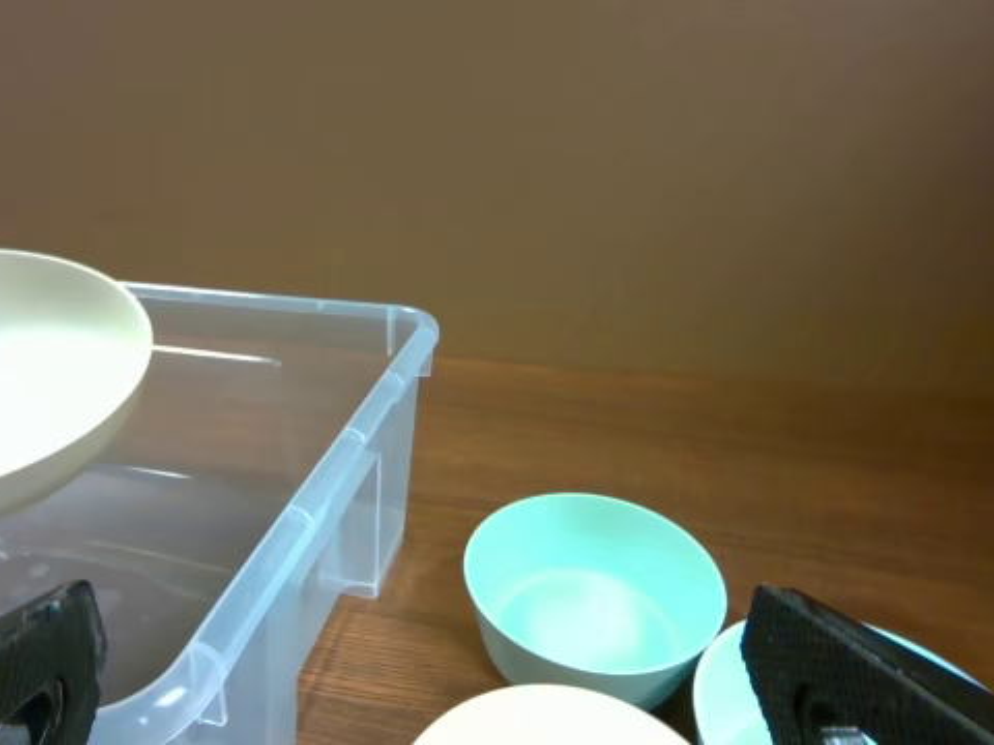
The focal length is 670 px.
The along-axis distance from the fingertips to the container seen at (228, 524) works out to 26 centimeters.
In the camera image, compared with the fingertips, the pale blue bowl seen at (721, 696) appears lower.
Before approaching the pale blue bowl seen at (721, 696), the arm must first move 11 centimeters to the right and 16 centimeters down.
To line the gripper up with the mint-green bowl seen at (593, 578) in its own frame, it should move 8 centimeters to the right and 18 centimeters down.
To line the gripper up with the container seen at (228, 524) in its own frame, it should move 13 centimeters to the left and 18 centimeters down.
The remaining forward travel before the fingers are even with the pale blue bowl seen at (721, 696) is 12 centimeters.
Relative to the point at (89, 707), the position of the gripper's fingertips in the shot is higher.
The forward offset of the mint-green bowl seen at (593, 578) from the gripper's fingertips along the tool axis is 21 centimeters.
